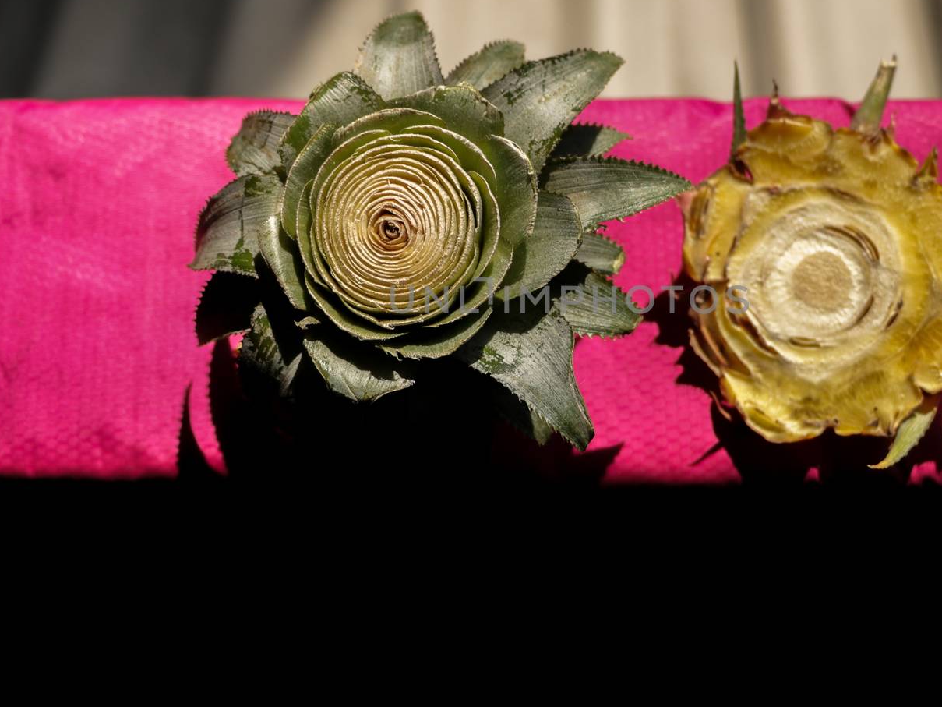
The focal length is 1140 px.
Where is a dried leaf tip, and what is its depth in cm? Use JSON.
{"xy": [738, 114], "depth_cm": 31.1}
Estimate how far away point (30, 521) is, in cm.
36.0
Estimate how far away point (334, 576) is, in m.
0.361
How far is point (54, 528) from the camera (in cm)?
36.1
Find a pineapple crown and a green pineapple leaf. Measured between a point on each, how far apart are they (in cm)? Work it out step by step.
Pineapple crown: pixel (426, 225), depth ≈ 27.2 cm
Green pineapple leaf: pixel (610, 187), depth ≈ 29.6 cm
Gap across the image ≈ 4.6 cm
Depth gap = 29.6 - 27.2 = 2.4 cm
Distance = √(gap across the image² + depth gap²) = √(4.6² + 2.4²) = 5.2 cm
